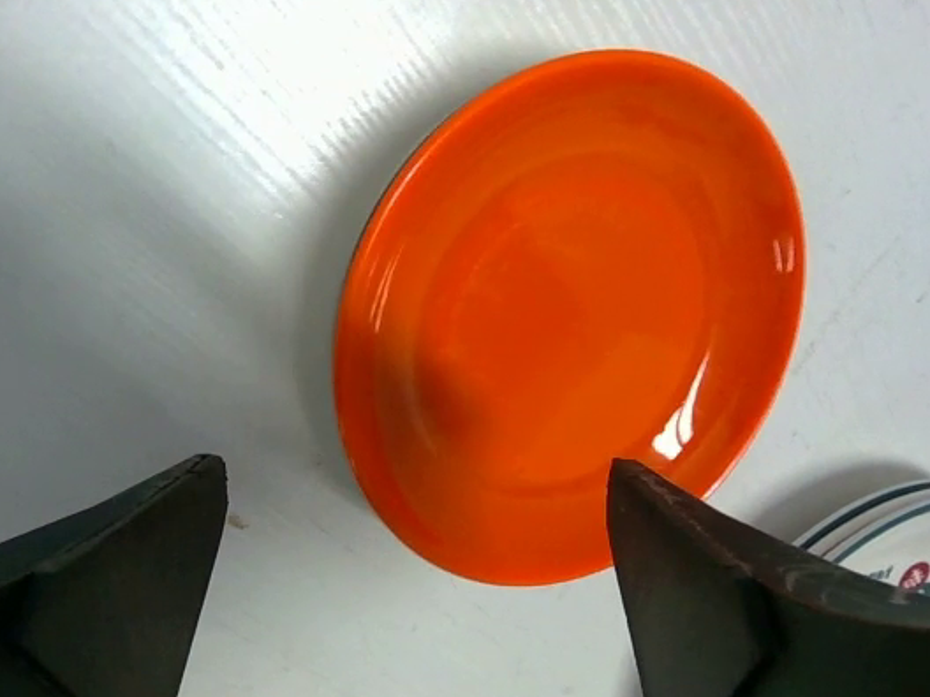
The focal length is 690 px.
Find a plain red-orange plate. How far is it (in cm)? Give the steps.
Position in the image: (575, 287)
Endpoints: (354, 469), (781, 155)
Span in the image = sqrt((781 - 354)^2 + (469 - 155)^2) = 530 px
Physical span: about 14.6 cm
Depth = focal length * physical span / span in the image = 690 * 14.6 / 530 = 19.0 cm
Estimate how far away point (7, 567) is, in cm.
8.5
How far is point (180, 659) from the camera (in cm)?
12.5
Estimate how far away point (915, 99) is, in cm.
23.6
